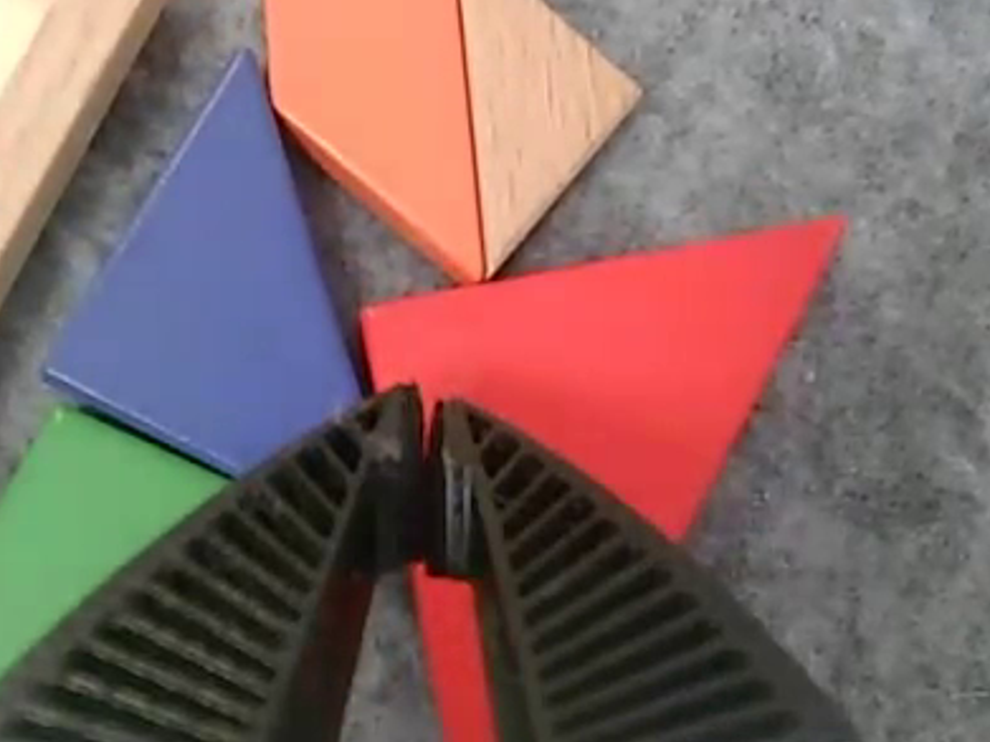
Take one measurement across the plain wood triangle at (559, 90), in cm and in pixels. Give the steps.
Actual size ≈ 2.3 cm
Opposite edges: (471, 100), (635, 83)
Apparent size = √((635 - 471)² + (100 - 83)²) = 165 px
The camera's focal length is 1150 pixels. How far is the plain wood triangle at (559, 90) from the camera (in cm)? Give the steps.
Depth = focal length · actual size / apparent size = 1150 · 2.3 / 165 = 16.0 cm
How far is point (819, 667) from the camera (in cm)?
14.9
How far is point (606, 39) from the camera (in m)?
0.166
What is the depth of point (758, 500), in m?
0.153
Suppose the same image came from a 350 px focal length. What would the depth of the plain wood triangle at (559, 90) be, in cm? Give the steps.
Depth = focal length · actual size / apparent size = 350 · 2.3 / 165 = 4.9 cm
